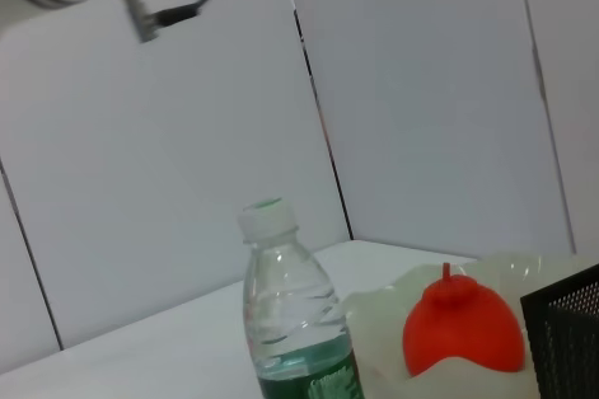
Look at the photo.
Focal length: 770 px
<question>In the image, does the bottle at (x=298, y=336) appear up or down from the cap at (x=263, y=220)?</question>
<answer>down</answer>
<question>Does the width of the cap at (x=263, y=220) fall short of 9.2 mm?</question>
<answer>No</answer>
